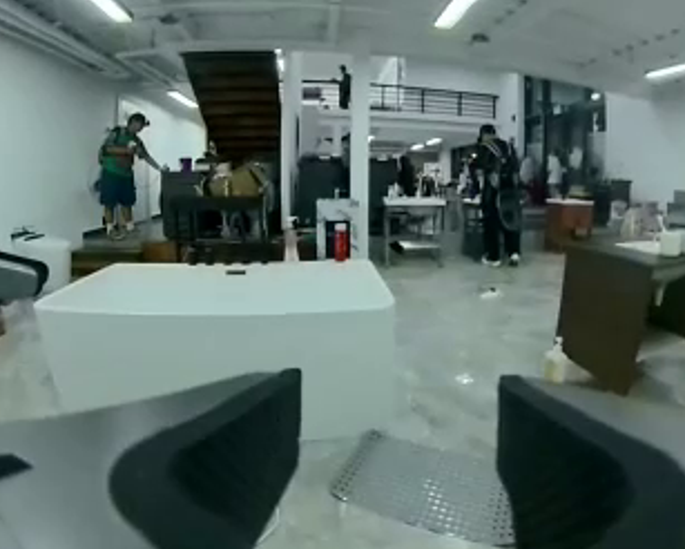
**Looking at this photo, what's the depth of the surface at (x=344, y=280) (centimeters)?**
Roughly 157 centimeters

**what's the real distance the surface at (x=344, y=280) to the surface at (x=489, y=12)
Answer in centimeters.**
Roughly 336 centimeters

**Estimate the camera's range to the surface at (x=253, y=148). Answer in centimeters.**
Roughly 504 centimeters

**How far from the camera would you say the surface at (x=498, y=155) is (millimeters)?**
Roughly 3404 millimeters

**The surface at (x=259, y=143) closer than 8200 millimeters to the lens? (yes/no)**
Yes

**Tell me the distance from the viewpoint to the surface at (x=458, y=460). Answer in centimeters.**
Roughly 119 centimeters

